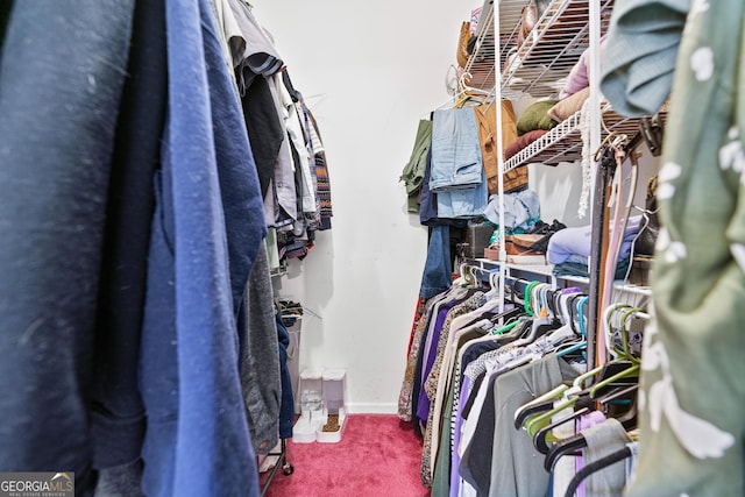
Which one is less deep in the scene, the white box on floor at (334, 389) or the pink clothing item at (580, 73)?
the pink clothing item

